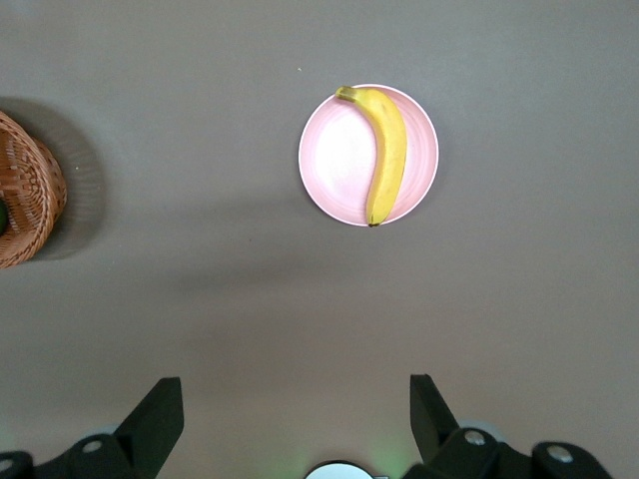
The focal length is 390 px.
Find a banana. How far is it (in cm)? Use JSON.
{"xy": [384, 149], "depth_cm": 52.1}
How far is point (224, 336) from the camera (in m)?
0.649
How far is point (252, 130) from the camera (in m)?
0.566
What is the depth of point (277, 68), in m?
0.544
